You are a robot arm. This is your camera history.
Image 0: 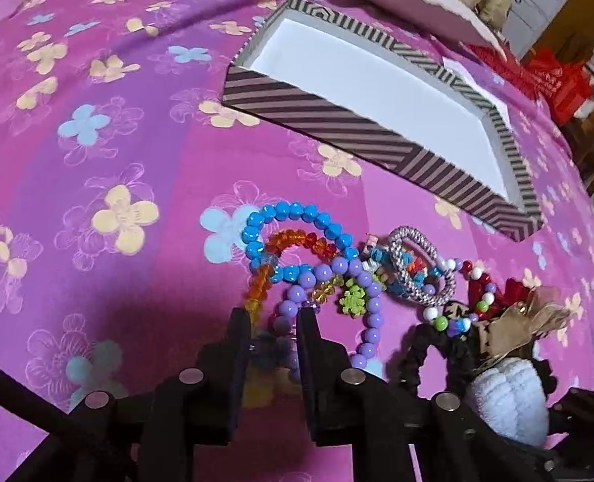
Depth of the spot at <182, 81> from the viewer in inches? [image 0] about 8.6 in
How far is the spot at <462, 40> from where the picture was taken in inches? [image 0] about 20.6 in
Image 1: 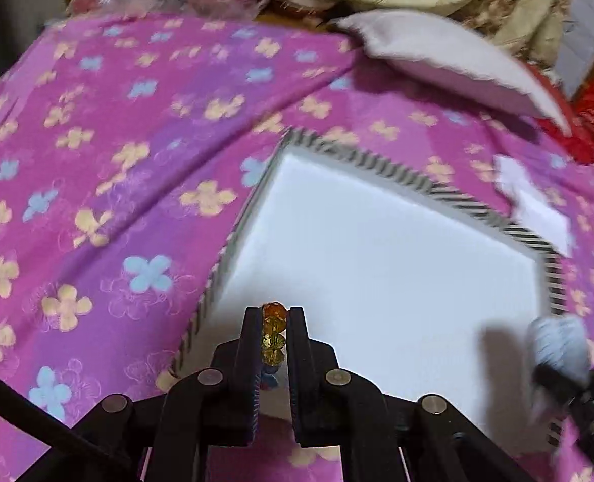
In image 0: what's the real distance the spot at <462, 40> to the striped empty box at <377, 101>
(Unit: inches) about 19.1 in
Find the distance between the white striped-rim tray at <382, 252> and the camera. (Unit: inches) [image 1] about 10.3 in
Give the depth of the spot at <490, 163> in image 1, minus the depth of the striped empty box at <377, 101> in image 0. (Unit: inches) 3.7 in
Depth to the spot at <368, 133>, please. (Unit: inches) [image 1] about 13.8 in
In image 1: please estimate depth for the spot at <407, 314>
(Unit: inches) about 9.3 in
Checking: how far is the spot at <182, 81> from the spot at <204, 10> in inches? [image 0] about 5.2 in
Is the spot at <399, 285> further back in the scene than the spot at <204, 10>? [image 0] no
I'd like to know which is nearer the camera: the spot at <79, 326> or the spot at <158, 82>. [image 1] the spot at <79, 326>
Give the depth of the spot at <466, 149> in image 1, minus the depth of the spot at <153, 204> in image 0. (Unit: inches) 8.8 in
